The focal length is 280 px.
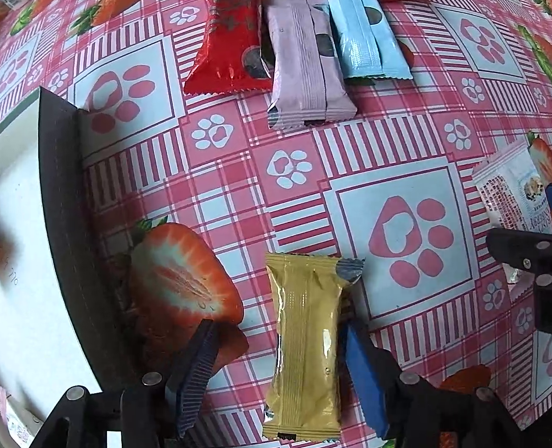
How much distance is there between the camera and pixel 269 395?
0.11 metres

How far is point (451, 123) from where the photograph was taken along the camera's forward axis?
0.12m

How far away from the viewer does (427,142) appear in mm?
123

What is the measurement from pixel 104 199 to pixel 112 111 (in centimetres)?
5.1

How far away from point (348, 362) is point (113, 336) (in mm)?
110

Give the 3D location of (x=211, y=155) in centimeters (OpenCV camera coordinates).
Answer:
(-3.0, -3.2, 12.4)

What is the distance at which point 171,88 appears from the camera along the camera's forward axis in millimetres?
127

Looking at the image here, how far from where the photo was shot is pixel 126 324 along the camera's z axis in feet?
0.39

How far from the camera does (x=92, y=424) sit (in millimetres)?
51

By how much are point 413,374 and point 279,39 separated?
151 millimetres

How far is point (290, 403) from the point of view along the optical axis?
0.10m

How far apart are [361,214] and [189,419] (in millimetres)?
109

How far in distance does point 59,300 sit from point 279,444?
0.491 feet

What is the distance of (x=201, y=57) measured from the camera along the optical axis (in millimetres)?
112

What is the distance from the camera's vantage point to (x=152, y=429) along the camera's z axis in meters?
0.05

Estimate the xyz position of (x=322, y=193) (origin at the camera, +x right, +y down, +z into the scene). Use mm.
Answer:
(21, -14, 122)

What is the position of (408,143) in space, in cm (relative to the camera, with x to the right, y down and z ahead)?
(6.6, -4.2, 12.4)

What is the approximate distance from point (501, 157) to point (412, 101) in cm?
6.4
